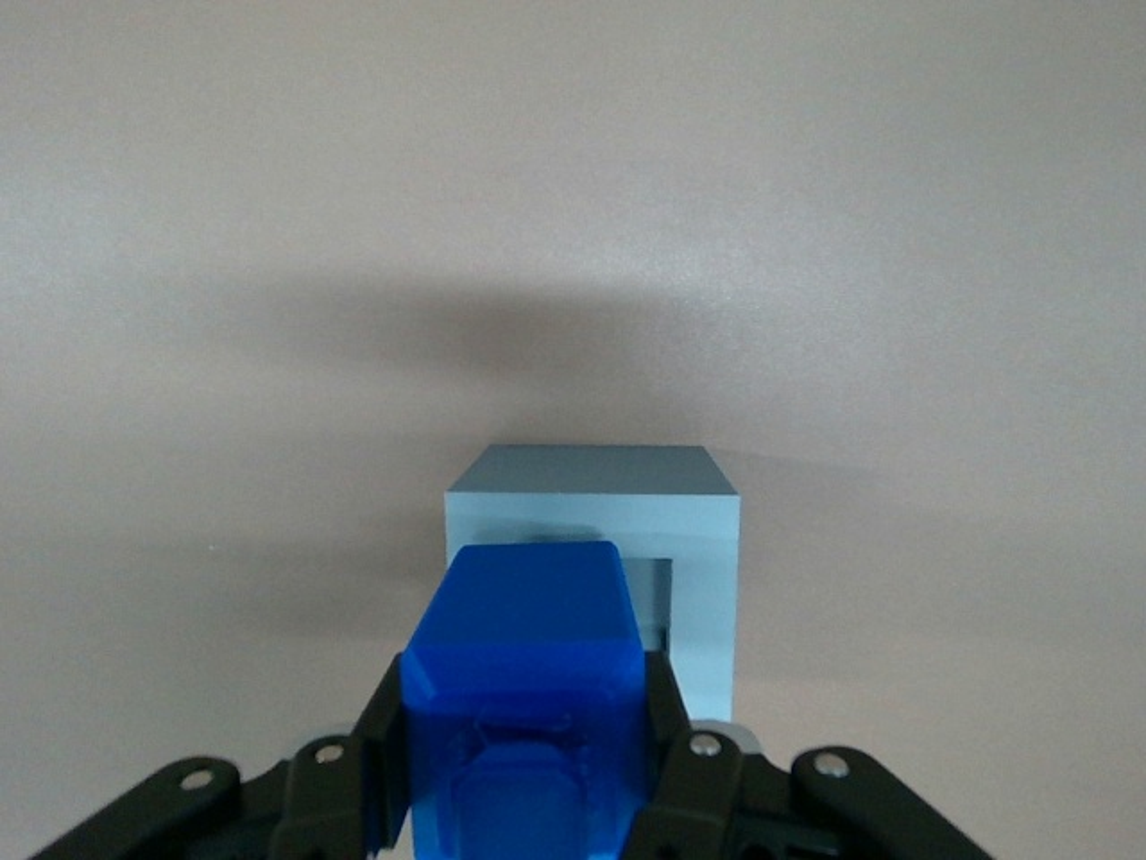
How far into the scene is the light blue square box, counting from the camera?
20.9cm

